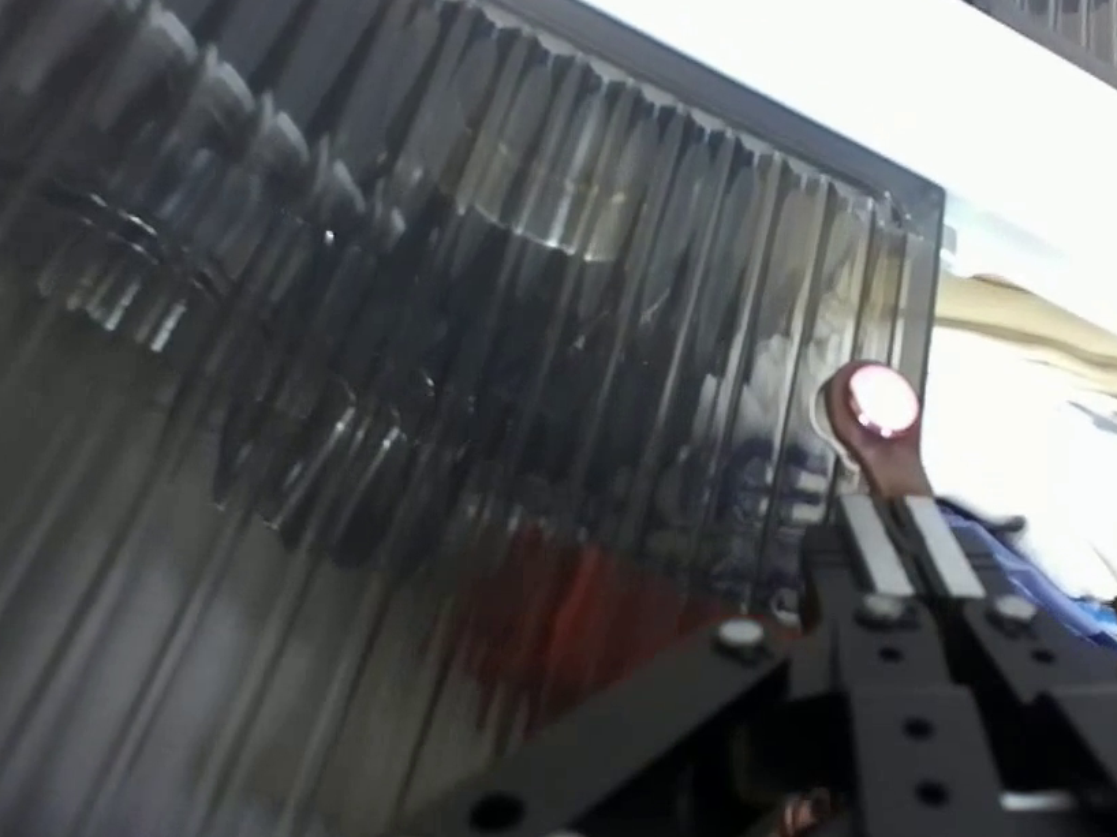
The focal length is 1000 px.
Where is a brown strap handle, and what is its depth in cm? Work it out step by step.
Position in the image: (901, 469)
Edges: (829, 436), (920, 425)
Span in the image = √((920 - 829)² + (436 - 425)²) = 92 px
True span ≈ 1.7 cm
Depth = focal length × true span / span in the image = 1000 × 1.7 / 92 = 18.5 cm
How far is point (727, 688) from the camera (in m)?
0.110
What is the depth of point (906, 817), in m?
0.085
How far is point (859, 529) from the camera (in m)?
0.156
